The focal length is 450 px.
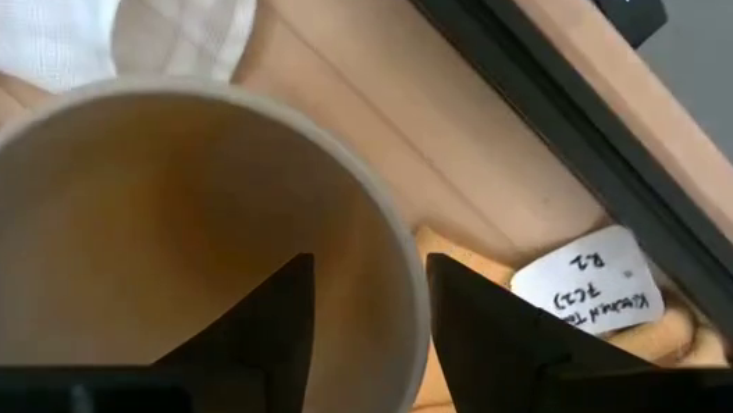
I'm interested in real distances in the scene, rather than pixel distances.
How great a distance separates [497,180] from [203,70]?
0.381 feet

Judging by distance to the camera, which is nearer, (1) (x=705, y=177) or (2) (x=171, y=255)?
(2) (x=171, y=255)

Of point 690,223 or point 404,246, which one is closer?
point 404,246

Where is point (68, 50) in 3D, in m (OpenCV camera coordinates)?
(-0.107, -0.056, 0.154)

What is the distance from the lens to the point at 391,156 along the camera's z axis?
177 millimetres

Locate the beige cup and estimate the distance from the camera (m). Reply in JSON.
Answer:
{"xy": [171, 260], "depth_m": 0.144}

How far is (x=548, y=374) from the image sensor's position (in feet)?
0.204

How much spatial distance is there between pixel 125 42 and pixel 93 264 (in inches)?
3.01

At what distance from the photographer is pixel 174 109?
0.251ft

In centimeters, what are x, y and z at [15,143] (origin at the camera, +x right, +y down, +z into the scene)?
(-5.4, -1.0, 6.6)

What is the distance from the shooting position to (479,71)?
16.5cm

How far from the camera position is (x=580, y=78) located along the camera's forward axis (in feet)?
0.489

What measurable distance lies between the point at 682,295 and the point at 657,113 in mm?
68

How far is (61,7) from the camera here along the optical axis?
0.484 ft

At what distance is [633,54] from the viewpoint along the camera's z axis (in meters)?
0.162

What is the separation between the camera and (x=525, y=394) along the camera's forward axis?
68 millimetres

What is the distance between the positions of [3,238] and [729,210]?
8.41 inches

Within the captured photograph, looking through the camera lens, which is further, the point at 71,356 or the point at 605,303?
the point at 605,303
